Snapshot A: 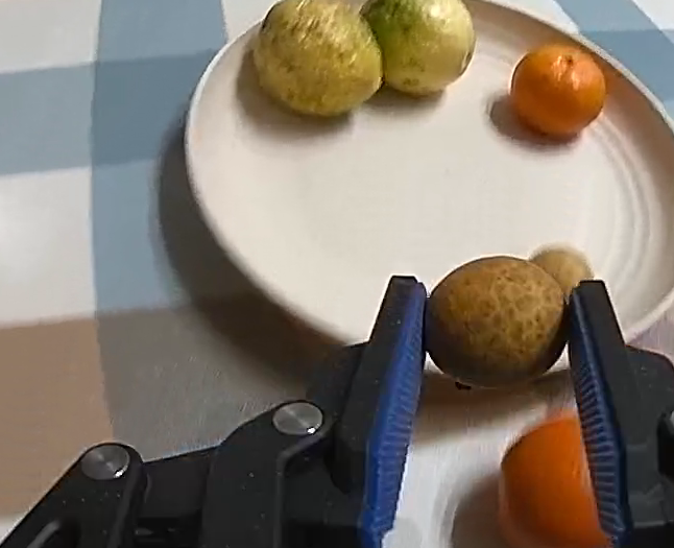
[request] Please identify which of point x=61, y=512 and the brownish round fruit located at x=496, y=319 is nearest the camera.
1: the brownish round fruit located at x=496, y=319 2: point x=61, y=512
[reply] 2
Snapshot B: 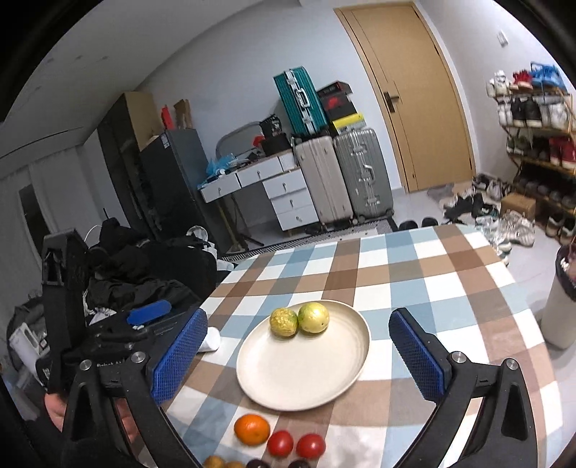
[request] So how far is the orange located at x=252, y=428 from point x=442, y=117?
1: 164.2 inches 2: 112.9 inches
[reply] 2
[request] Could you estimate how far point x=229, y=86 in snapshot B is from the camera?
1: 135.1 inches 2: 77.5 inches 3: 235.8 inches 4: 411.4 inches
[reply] 2
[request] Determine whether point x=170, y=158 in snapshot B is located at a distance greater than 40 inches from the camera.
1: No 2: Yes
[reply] 2
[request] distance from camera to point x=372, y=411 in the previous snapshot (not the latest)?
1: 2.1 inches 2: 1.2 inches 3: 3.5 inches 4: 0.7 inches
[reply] 3
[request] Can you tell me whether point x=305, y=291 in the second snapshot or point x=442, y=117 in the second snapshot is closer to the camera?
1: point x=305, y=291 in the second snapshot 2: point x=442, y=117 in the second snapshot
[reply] 1
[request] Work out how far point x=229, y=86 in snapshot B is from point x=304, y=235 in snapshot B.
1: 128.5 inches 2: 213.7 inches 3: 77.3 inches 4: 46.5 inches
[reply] 3
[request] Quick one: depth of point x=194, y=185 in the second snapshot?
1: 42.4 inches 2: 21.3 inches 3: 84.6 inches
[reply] 3
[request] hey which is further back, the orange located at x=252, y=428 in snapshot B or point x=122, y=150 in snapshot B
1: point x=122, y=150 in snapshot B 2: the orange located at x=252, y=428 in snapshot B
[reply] 1
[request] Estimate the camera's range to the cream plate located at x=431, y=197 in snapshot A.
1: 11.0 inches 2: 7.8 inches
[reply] 1
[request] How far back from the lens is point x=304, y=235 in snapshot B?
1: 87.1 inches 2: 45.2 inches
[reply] 1
